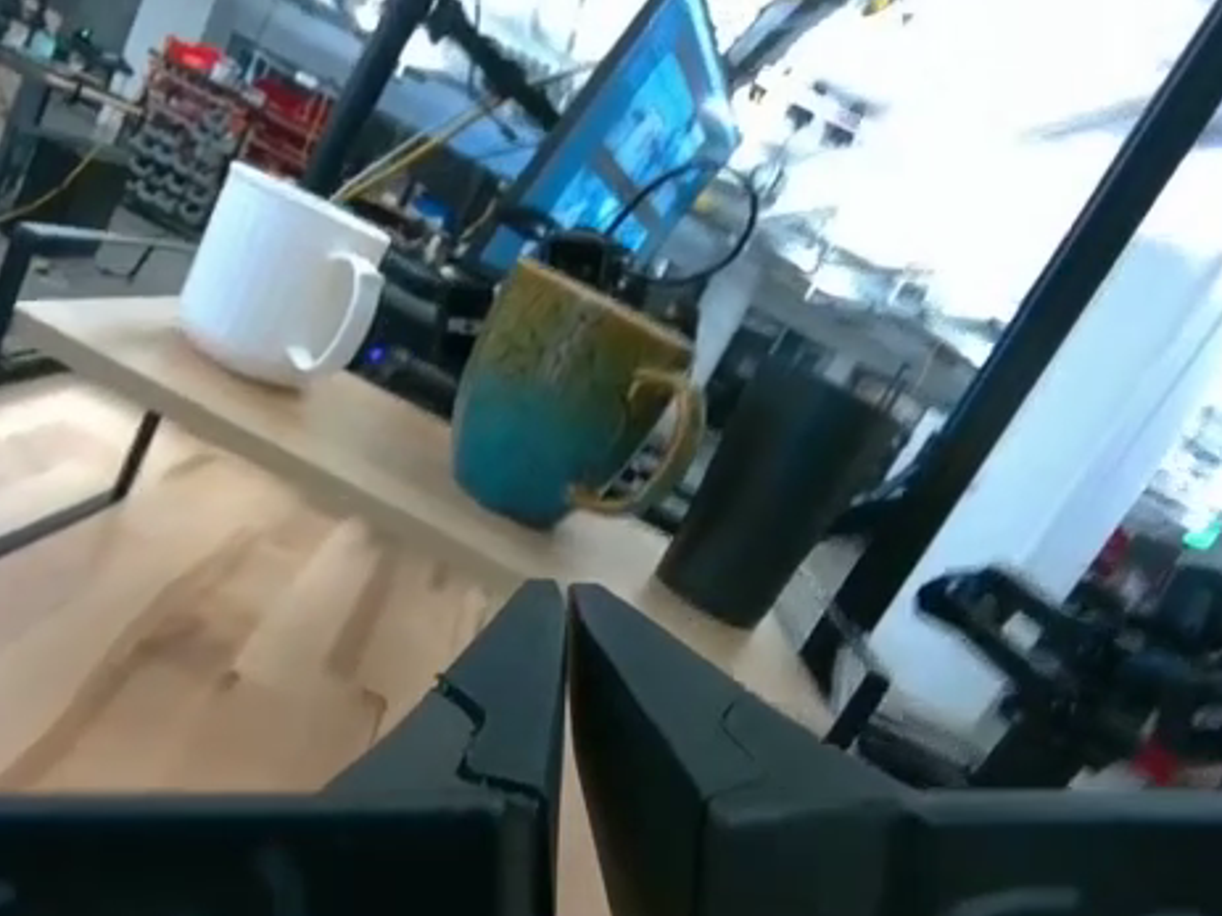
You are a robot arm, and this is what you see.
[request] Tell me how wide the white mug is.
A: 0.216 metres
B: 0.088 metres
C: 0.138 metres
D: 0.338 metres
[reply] B
